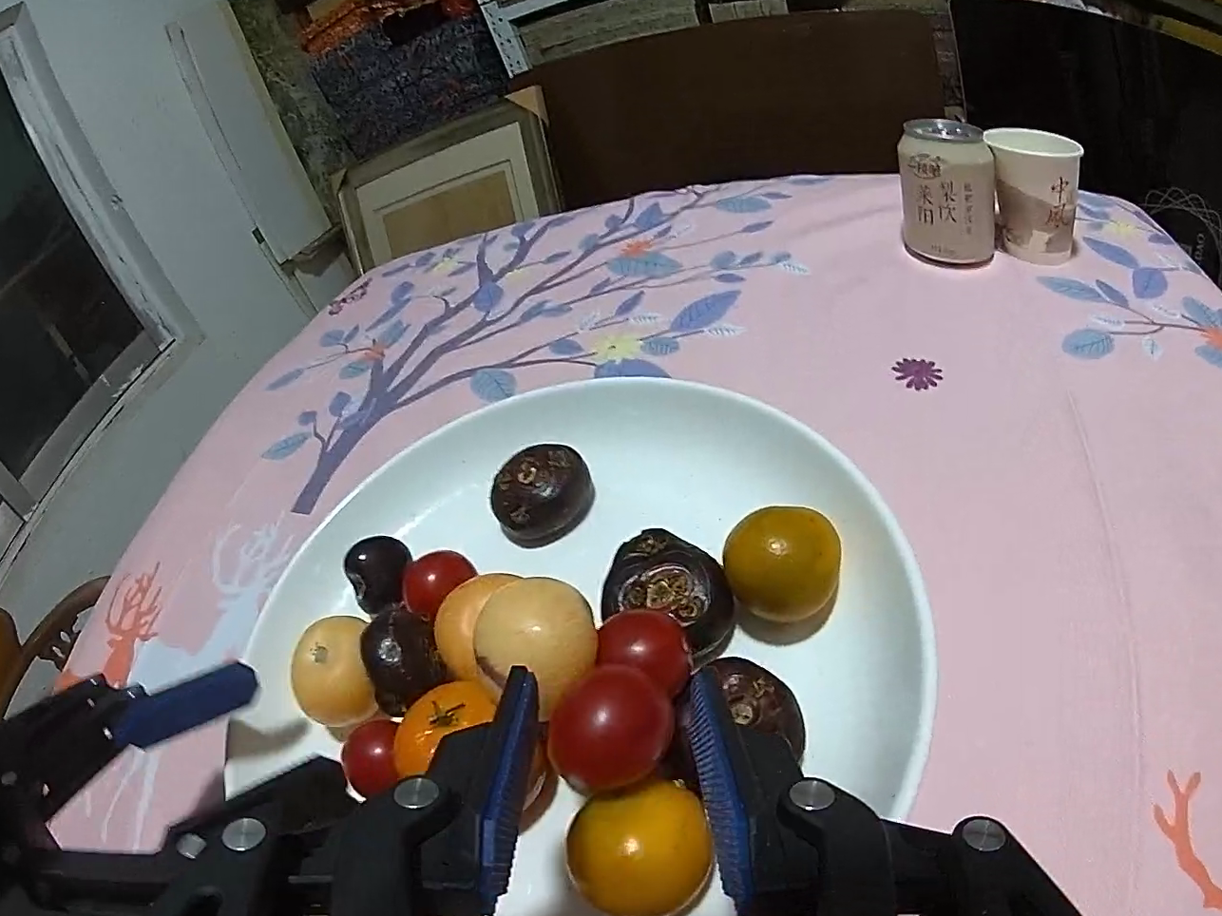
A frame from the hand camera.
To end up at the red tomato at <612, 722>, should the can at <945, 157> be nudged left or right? Left
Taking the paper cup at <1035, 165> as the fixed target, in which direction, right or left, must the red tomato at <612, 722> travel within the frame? Right
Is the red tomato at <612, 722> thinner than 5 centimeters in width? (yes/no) Yes
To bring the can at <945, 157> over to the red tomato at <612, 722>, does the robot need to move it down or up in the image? Down
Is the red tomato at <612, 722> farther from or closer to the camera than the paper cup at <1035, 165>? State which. Closer
